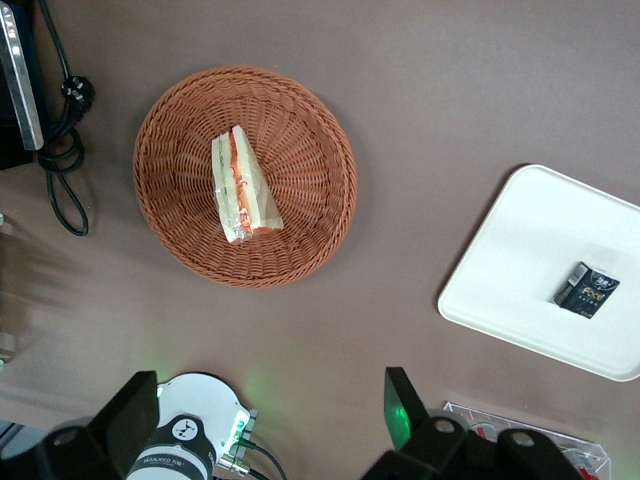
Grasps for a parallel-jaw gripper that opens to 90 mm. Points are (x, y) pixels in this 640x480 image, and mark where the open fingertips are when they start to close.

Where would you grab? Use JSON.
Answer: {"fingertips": [[569, 268], [617, 273]]}

